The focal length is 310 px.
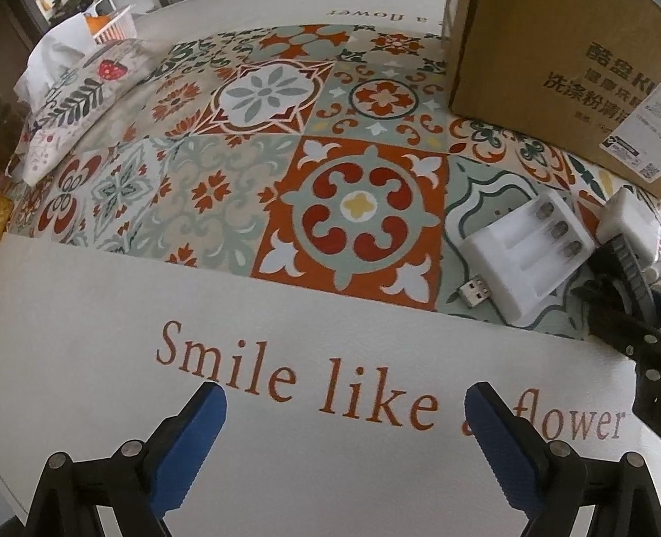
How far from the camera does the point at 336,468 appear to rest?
118mm

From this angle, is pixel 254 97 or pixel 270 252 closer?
pixel 270 252

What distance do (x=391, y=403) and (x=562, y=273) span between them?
0.376ft

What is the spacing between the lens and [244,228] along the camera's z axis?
166 mm

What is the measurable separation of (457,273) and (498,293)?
0.078ft

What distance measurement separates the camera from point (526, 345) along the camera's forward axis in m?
0.128

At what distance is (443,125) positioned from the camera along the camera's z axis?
18.4cm

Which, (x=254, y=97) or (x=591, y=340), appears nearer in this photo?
(x=591, y=340)

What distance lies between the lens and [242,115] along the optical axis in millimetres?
205

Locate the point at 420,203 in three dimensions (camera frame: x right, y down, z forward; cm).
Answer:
(4.9, -3.7, 16.2)

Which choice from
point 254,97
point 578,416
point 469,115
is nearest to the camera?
point 578,416

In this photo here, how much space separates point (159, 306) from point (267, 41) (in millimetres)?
280

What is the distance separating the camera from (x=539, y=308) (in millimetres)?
134

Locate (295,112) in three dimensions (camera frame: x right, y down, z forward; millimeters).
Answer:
(-26, -112, 199)

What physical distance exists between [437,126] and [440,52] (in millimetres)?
120

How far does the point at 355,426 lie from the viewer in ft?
0.407

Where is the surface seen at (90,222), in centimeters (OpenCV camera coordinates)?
(-19.2, -4.2, 18.9)

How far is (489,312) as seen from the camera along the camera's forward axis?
0.137 metres

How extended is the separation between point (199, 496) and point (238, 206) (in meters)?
0.163

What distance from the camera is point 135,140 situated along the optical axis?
216 millimetres

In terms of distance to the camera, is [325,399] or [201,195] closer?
[325,399]

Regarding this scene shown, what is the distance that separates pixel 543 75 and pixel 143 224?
27.0cm

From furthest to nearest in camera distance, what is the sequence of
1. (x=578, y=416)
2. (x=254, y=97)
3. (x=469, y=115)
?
1. (x=254, y=97)
2. (x=469, y=115)
3. (x=578, y=416)
